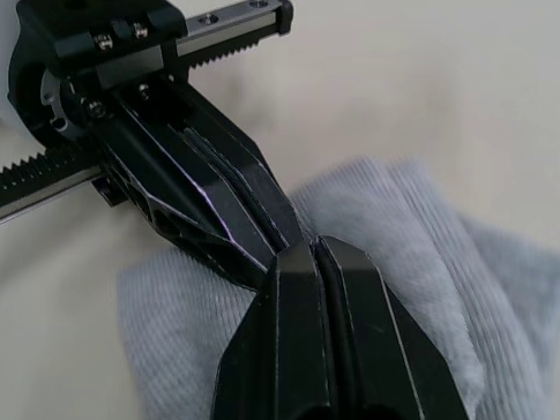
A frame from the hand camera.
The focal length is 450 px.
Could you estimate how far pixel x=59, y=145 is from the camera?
14.4 centimetres

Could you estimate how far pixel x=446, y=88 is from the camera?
17.5 centimetres

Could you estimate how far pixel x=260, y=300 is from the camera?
7.2 centimetres

